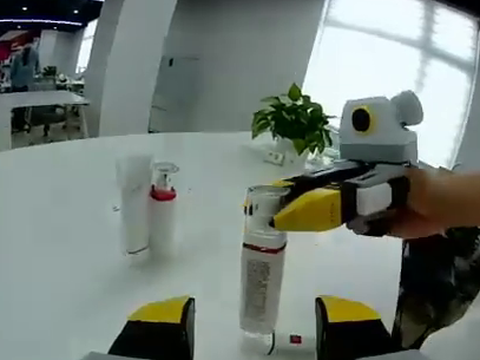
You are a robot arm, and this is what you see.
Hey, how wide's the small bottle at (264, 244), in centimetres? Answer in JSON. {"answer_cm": 3.0}
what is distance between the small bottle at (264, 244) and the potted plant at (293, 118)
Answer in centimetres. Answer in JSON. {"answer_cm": 96.5}
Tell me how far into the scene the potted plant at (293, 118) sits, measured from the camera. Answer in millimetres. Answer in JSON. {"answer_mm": 1054}
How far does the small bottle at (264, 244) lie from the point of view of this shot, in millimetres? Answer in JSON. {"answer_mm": 164}
